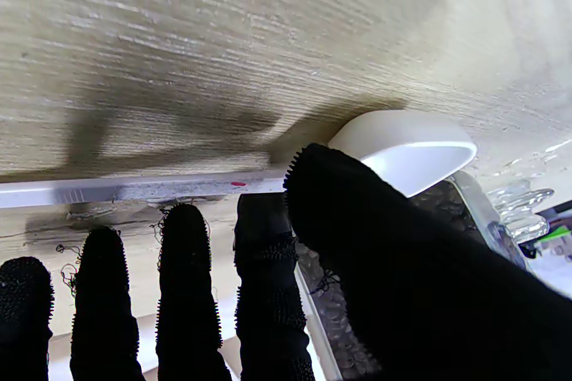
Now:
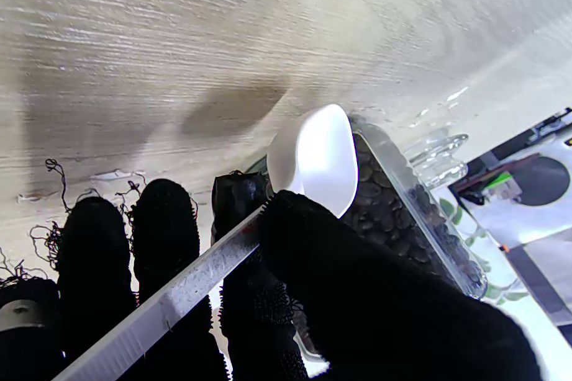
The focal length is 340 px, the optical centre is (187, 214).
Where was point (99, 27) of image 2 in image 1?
[207, 37]
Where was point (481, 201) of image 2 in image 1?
[531, 254]
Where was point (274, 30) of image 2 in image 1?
[400, 59]
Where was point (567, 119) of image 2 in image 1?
out of view
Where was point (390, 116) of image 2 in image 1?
[479, 163]
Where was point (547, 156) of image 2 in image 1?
out of view
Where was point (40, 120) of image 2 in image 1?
[111, 136]
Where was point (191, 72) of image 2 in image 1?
[292, 98]
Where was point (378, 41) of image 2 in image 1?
[506, 82]
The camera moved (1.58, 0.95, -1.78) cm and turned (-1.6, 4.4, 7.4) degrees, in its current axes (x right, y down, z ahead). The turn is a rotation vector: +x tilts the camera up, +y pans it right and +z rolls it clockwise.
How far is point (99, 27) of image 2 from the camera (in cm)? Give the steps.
Match in image 1: (207, 37)
Lens distortion: small
With the camera's turn undone = (207, 37) rotated by (1.6, -4.4, -7.4) degrees = (157, 25)
Shift in x = 157 - 99 = 58 px
Pixels from centre = 157 - 187 = -30 px
Depth = (focal length · move right - pixels from centre · move ahead) / shift = (340 · 1.58 - (-30) · (-1.78)) / 58 = (537.2 - 53.4) / 58 = 483.8 / 58 = 8.3 cm
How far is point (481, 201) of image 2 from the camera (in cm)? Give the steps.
Match in image 1: (531, 254)
Lens distortion: too large to triangulate
Depth by eye ≈ 226.7 cm
